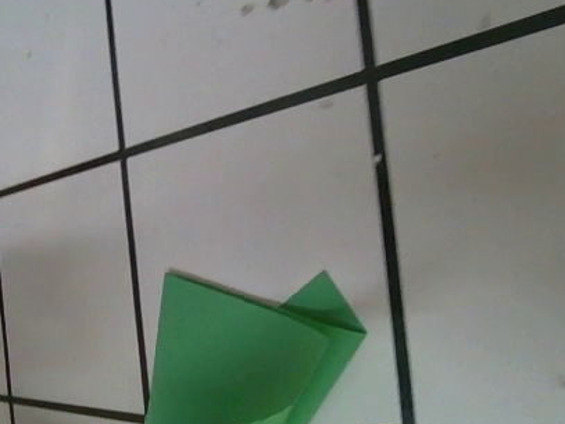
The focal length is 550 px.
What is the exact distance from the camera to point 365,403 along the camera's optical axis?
0.15 m

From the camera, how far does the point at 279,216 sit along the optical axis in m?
0.17

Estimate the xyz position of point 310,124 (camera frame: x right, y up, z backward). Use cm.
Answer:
(0.7, 2.5, -16.0)

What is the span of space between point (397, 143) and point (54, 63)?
157mm

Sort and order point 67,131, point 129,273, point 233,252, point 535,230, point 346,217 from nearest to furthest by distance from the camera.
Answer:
point 535,230 < point 346,217 < point 233,252 < point 129,273 < point 67,131

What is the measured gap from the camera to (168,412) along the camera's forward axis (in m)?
0.19

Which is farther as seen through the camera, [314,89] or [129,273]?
[129,273]

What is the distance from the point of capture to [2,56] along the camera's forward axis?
251 mm

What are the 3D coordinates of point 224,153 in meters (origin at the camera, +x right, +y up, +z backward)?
(-0.019, 0.019, -0.177)

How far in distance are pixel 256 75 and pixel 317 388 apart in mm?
95

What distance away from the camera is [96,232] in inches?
8.38

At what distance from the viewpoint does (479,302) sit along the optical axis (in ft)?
0.44

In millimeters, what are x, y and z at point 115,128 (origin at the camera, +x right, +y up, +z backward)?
(-63, 32, -206)

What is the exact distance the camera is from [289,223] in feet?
0.54

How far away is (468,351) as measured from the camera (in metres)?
0.14

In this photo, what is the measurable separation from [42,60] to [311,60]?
0.14 m

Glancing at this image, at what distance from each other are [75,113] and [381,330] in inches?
5.94

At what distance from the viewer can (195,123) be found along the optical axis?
18.4cm

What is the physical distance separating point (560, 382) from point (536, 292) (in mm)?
20

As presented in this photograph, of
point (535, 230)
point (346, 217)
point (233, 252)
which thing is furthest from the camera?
point (233, 252)

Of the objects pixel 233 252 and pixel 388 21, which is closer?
pixel 388 21

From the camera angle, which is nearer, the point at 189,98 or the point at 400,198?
the point at 400,198
